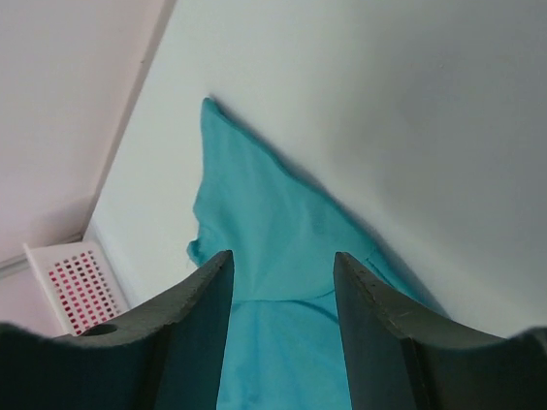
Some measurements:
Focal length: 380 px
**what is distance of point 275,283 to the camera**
9.4 in from the camera.

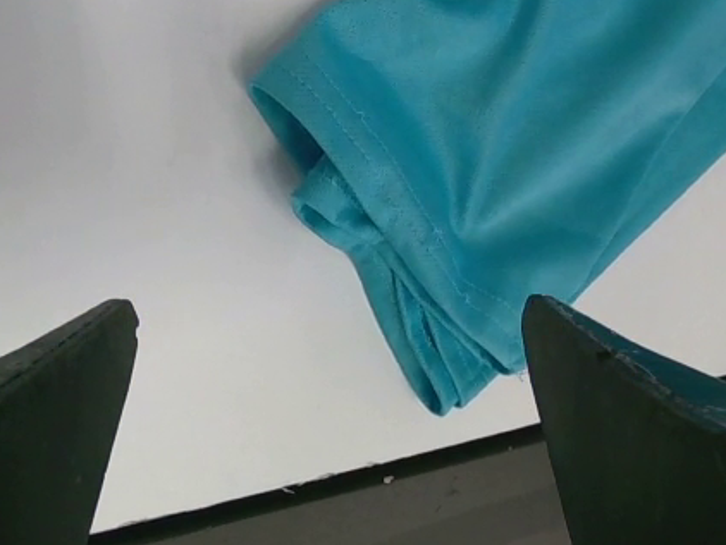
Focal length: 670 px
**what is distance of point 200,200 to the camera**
8.0 in from the camera.

